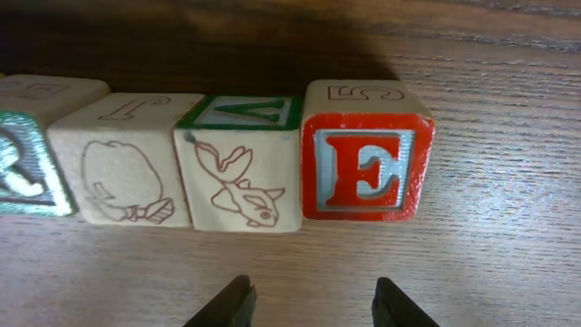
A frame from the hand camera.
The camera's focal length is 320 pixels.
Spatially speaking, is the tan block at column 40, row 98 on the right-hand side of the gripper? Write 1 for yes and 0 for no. 0
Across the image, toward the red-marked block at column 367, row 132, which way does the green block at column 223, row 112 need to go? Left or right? Right.
